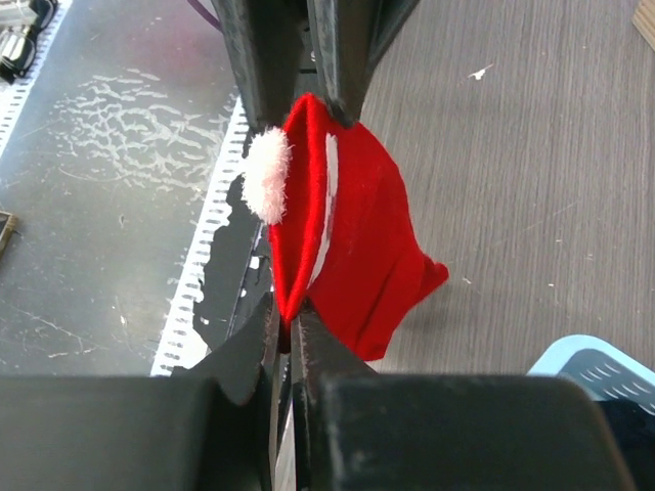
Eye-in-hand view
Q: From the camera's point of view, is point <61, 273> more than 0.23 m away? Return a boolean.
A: True
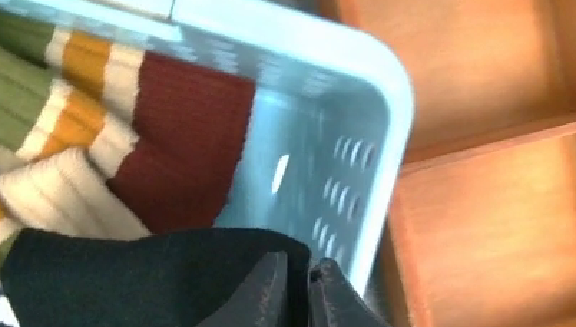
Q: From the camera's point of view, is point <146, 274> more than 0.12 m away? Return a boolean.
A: True
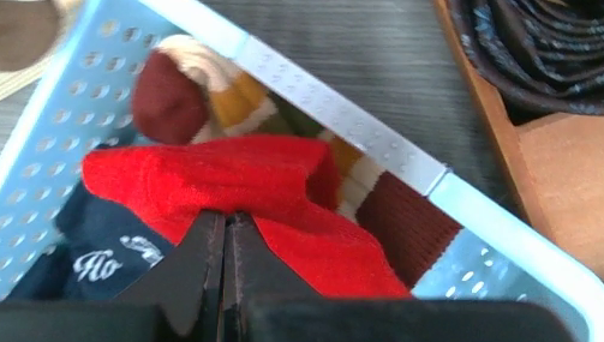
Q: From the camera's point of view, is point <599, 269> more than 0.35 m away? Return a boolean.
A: False
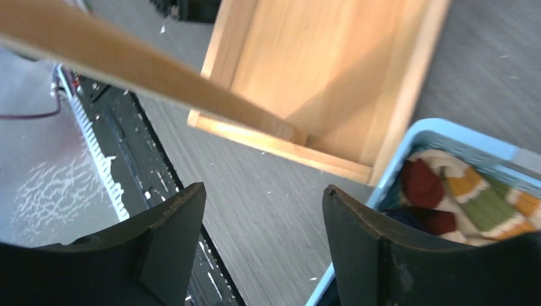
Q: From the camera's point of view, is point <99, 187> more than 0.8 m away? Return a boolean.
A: False
